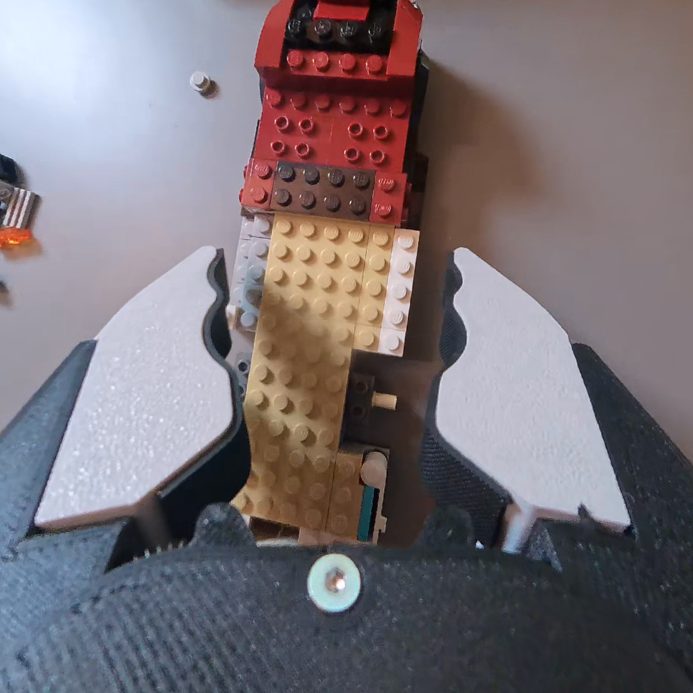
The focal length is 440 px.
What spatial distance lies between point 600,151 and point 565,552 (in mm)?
141

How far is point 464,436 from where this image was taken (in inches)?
2.94

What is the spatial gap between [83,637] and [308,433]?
95 mm

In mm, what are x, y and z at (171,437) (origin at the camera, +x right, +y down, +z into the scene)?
(-28, 14, 73)

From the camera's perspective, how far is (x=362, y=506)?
143 millimetres

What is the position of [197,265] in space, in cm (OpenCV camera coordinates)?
(-3.9, -2.2, 11.1)

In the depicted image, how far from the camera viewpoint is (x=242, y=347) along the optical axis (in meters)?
0.17

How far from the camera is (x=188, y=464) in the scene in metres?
0.07

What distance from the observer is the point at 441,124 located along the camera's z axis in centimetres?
15.3

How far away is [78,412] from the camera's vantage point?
0.08 m

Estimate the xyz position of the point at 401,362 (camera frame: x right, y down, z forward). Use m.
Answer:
(0.019, 0.004, 0.160)

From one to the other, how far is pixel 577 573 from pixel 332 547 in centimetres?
3.0

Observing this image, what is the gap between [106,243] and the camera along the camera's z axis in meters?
0.17

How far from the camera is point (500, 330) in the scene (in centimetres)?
9.5

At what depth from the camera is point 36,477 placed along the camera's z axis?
6.7 centimetres
